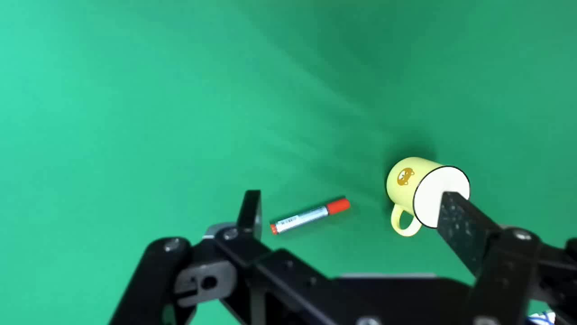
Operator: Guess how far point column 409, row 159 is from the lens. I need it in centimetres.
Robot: 52 cm
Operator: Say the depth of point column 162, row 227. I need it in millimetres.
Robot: 462 mm
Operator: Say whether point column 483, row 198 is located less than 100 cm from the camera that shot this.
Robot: Yes
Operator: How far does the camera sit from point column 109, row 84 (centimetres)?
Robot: 40 cm
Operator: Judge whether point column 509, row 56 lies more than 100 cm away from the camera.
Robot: No
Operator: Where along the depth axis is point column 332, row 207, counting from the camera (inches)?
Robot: 20 in
